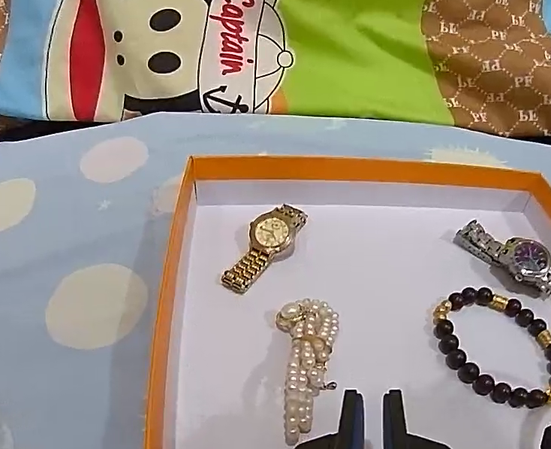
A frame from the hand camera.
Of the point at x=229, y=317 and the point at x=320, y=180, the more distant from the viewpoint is the point at x=320, y=180.
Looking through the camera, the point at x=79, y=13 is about 14 inches away.
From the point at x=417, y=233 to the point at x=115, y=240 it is 6 inches.
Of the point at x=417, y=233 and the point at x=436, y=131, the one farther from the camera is the point at x=436, y=131.
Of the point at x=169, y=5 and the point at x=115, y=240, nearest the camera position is the point at x=115, y=240.
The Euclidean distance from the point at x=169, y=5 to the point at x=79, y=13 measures 3 inches.
